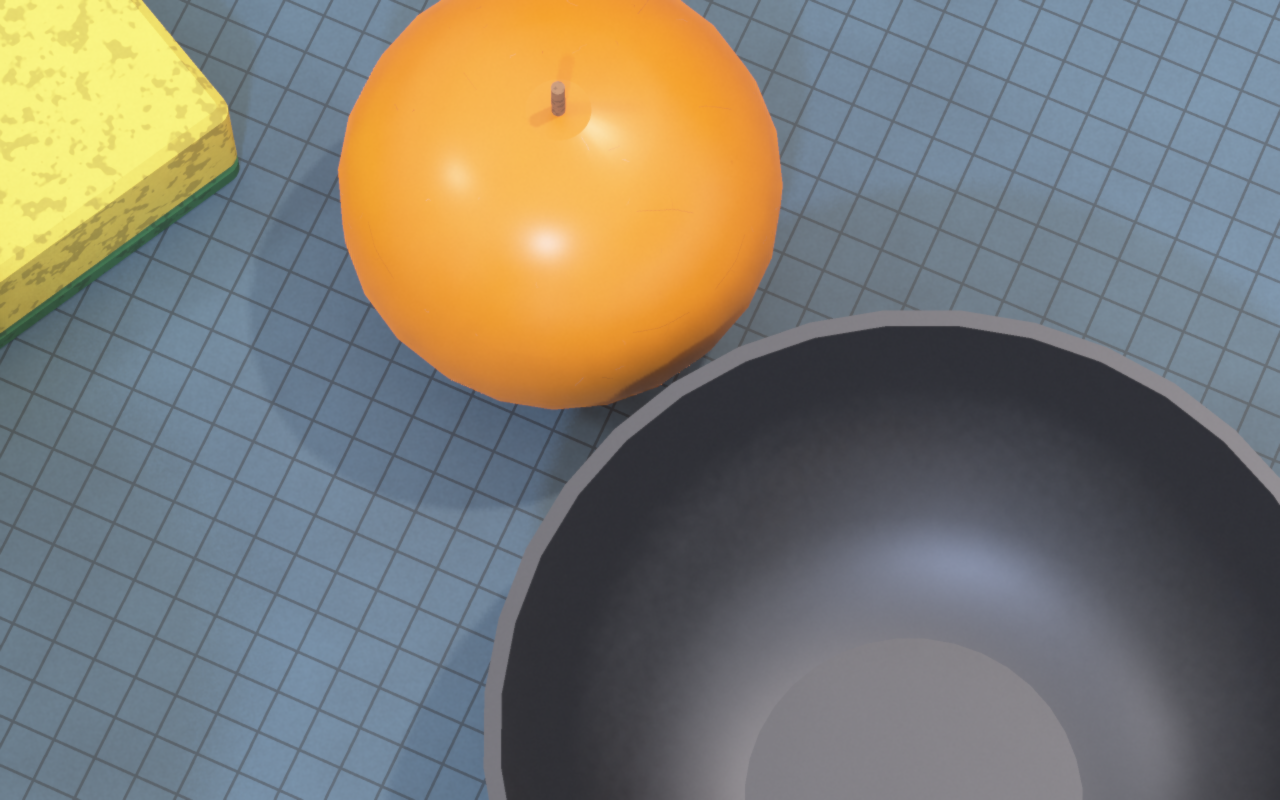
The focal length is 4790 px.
Give an estimate of the distance between pixel x=495, y=347 and pixel x=386, y=120. Report lengths in millimetres. Answer in a sentence.
=> Pixel x=386, y=120 lies at a distance from pixel x=495, y=347 of about 45 mm.
What depth does the camera see pixel x=147, y=183 at? Report lengths in millimetres. Answer in a sentence.
=> The image puts pixel x=147, y=183 at a depth of 894 mm.
Tell me how far into the scene pixel x=495, y=347 sits, measured from the camera. Report lengths in millimetres. Answer in a sentence.
=> The camera sees pixel x=495, y=347 at a depth of 857 mm.
